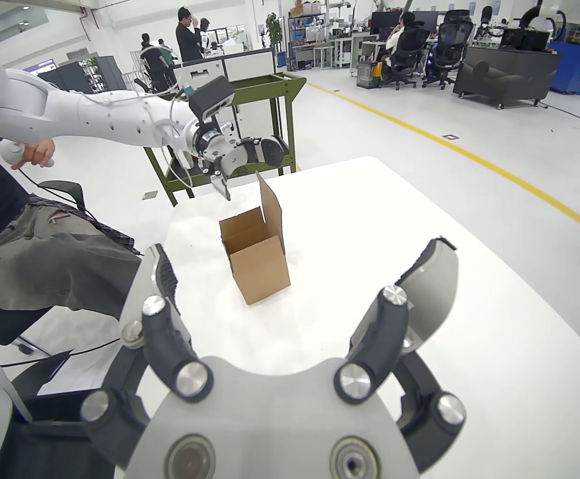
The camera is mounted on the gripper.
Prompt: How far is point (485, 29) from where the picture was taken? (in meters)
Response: 2.63 metres.

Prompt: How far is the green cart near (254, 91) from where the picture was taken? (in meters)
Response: 0.86 metres.

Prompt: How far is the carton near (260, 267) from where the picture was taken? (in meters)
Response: 0.31 metres.

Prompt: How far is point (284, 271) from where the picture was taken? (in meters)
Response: 0.34 metres.

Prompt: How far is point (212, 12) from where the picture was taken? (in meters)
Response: 4.34 metres.

